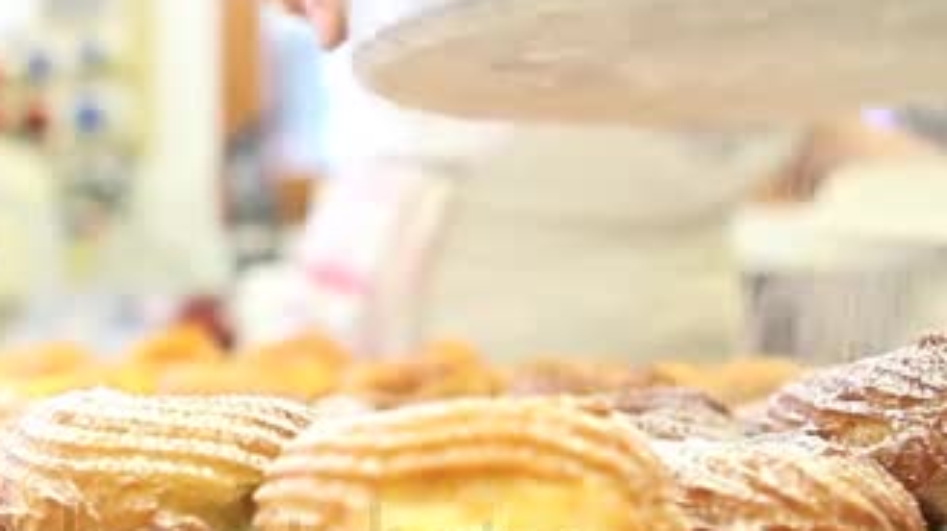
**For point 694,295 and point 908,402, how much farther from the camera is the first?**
75 centimeters.

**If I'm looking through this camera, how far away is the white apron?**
148 centimeters.

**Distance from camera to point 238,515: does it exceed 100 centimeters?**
No.

